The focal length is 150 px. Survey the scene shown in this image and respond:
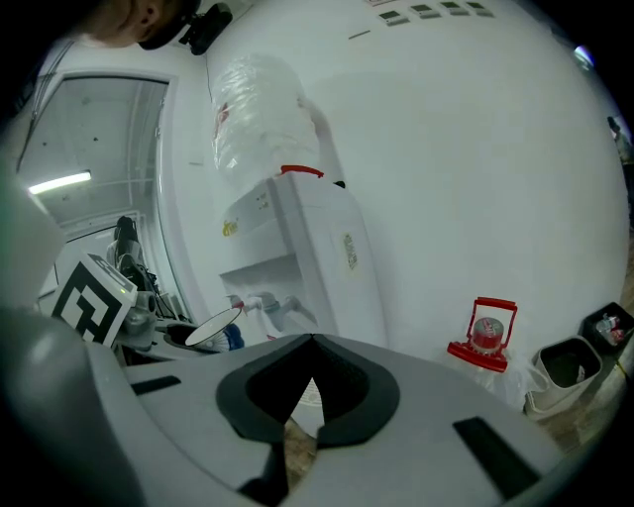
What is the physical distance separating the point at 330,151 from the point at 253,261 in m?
0.382

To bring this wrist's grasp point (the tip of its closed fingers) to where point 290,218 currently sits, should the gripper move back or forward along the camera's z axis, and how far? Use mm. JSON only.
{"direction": "forward", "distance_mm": 63}

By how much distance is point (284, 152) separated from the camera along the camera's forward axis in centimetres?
23.7

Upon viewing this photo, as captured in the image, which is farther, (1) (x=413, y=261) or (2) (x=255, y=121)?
(1) (x=413, y=261)

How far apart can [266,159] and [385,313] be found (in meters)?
0.505

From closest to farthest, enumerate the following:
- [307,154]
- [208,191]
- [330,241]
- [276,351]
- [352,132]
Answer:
[276,351] < [330,241] < [307,154] < [352,132] < [208,191]

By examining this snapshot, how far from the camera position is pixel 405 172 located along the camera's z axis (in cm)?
31.6

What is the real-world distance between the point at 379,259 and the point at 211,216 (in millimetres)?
863

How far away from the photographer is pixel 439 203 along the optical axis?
0.295 m

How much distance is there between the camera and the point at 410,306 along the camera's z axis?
15.08 inches

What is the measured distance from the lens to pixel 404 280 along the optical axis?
0.380 m

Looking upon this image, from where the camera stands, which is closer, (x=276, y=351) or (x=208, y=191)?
(x=276, y=351)

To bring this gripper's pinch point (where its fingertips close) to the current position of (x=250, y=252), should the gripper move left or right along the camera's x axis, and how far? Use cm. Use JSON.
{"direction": "left", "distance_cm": 9.6}

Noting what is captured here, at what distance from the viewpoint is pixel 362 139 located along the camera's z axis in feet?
1.117

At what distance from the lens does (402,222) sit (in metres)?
0.351

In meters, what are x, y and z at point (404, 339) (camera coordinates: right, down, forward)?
(0.286, 0.270, 0.406)

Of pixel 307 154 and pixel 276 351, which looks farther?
pixel 307 154

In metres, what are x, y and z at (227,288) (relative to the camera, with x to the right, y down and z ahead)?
(-0.219, 0.081, 0.334)

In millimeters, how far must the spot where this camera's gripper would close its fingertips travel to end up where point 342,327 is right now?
108

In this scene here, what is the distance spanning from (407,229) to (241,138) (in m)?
0.433

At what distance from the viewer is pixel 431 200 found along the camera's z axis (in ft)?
0.994

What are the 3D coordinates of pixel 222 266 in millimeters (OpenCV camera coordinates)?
(-204, 24, 295)

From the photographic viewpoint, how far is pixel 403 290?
0.385 m

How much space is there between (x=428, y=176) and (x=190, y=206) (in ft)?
3.336

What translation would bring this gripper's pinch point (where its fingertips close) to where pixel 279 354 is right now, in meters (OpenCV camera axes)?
(-0.012, -0.002, -0.039)

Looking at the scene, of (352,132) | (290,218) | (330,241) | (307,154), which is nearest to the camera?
(290,218)

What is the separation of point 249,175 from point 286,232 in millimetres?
191
